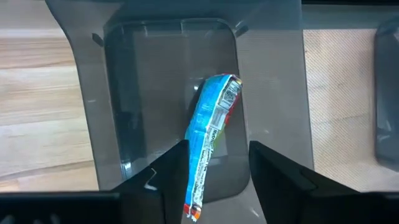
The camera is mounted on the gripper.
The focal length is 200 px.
Quick sanity check: is the blue bar located at x=209, y=134 closer than 0.1 m to the end effector tips?
Answer:
yes
